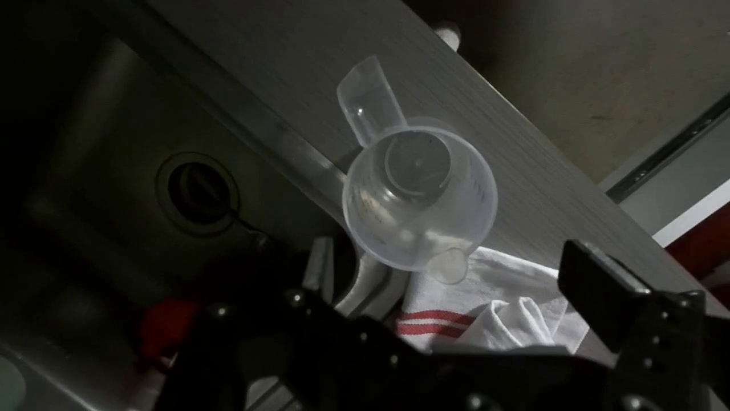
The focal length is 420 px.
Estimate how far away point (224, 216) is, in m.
0.55
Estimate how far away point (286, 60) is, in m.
0.29
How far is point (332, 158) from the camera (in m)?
0.31
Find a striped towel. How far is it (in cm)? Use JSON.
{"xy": [505, 310], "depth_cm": 31.7}
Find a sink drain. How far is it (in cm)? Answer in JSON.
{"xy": [196, 187], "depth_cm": 54.8}
